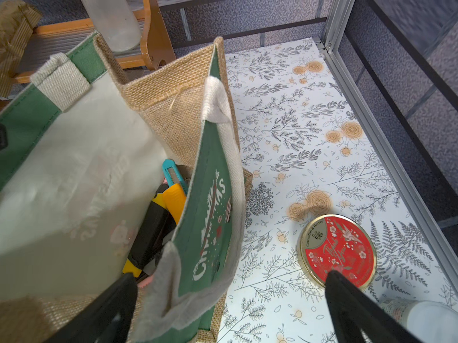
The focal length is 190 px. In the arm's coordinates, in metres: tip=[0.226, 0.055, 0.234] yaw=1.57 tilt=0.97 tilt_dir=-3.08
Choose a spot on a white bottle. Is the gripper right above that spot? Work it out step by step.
White bottle: at (433, 323)
Where the gripper would land: (243, 284)
Offset right in the picture ≈ 0.204 m
Offset up in the picture ≈ -0.034 m
Picture right, in the arm's axes = (cos(yaw), sin(yaw)) = (cos(1.57), sin(1.57)) = (0.001, 1.000)
Picture up, in the arm's axes = (-sin(yaw), cos(yaw)) = (-1.000, 0.001)
Move = offset right × picture right + offset up × picture up = 0.204 × (0.001, 1.000) + (-0.034) × (-1.000, 0.001) = (0.034, 0.204) m
Goal = tip + move = (0.226, 0.055) + (0.034, 0.204) = (0.260, 0.259) m
Length of the move = √(0.034² + 0.204²) = 0.207 m
Lined up (within 0.02 m)? 0.207 ≥ 0.02, so no
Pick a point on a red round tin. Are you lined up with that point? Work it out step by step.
Red round tin: at (338, 251)
Where the gripper would land: (243, 284)
Offset right in the picture ≈ 0.136 m
Offset up in the picture ≈ 0.040 m
Picture right, in the arm's axes = (cos(yaw), sin(yaw)) = (cos(1.57), sin(1.57)) = (0.001, 1.000)
Picture up, in the arm's axes = (-sin(yaw), cos(yaw)) = (-1.000, 0.001)
Move = offset right × picture right + offset up × picture up = 0.136 × (0.001, 1.000) + 0.040 × (-1.000, 0.001) = (-0.040, 0.136) m
Goal = tip + move = (0.226, 0.055) + (-0.040, 0.136) = (0.186, 0.191) m
Length of the move = √((-0.040)² + 0.136²) = 0.142 m
Lined up (within 0.02 m)? 0.142 ≥ 0.02, so no
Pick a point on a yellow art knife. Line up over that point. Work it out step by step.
Yellow art knife: at (175, 199)
Where the gripper would land: (243, 284)
Offset right in the picture ≈ -0.106 m
Offset up in the picture ≈ 0.112 m
Picture right, in the arm's axes = (cos(yaw), sin(yaw)) = (cos(1.57), sin(1.57)) = (0.001, 1.000)
Picture up, in the arm's axes = (-sin(yaw), cos(yaw)) = (-1.000, 0.001)
Move = offset right × picture right + offset up × picture up = -0.106 × (0.001, 1.000) + 0.112 × (-1.000, 0.001) = (-0.112, -0.106) m
Goal = tip + move = (0.226, 0.055) + (-0.112, -0.106) = (0.114, -0.051) m
Length of the move = √((-0.112)² + (-0.106)²) = 0.154 m
Lined up before moving (within 0.02 m)? 0.154 ≥ 0.02, so no
